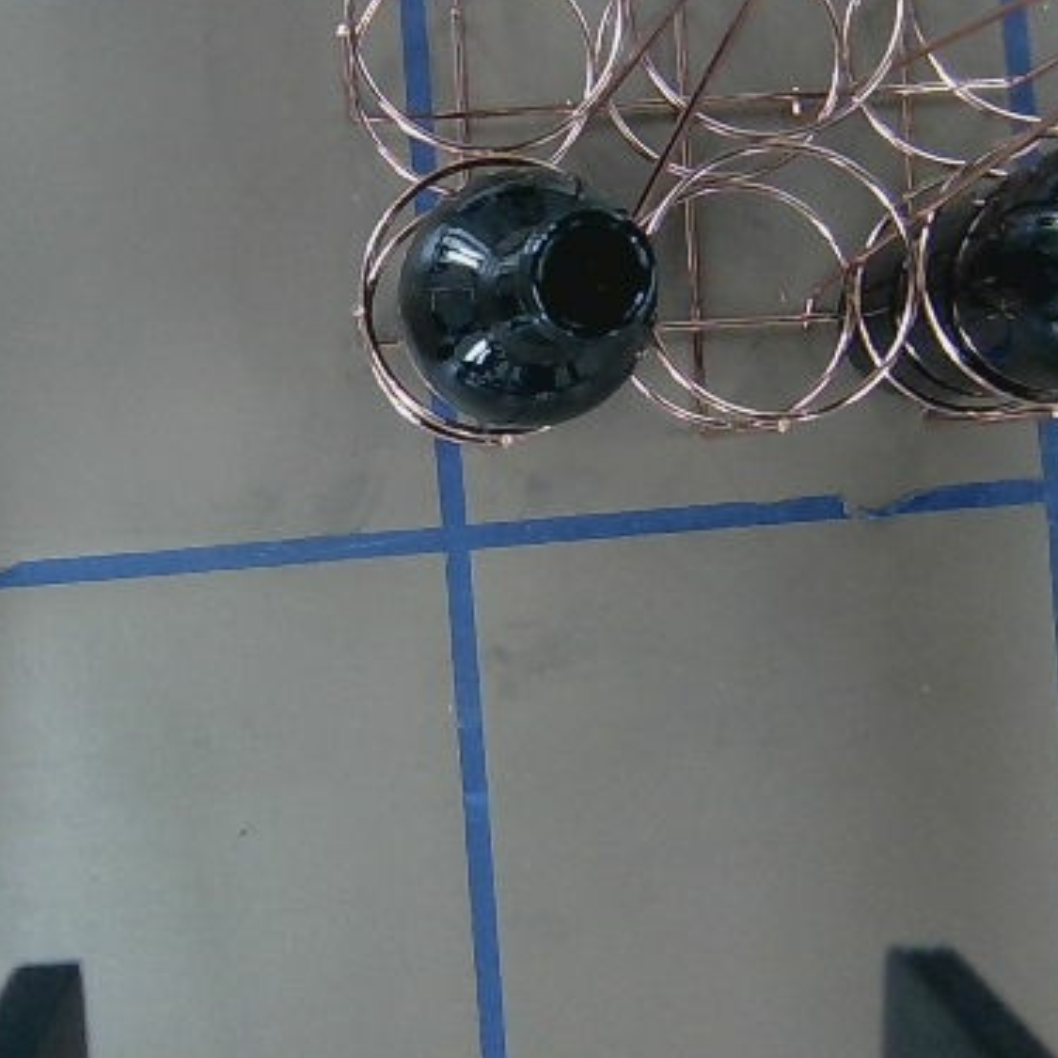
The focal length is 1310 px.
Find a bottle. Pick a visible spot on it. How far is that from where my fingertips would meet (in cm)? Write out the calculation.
Where the fingertips would meet: at (474, 974), depth ~ 16.0 cm
Bottle: at (526, 283), depth ~ 26.7 cm
Forward = object depth - fingertip depth = 26.7 - 16.0 = 10.7 cm
Right of the fingertips ~ 1.8 cm
Down from the fingertips ~ -10.2 cm
Distance = sqrt(forward**2 + right**2 + down**2) = sqrt(10.7**2 + 1.8**2 + (-10.2)**2) = 14.9 cm
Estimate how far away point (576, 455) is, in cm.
52.0
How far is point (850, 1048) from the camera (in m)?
0.520
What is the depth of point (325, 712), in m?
0.521
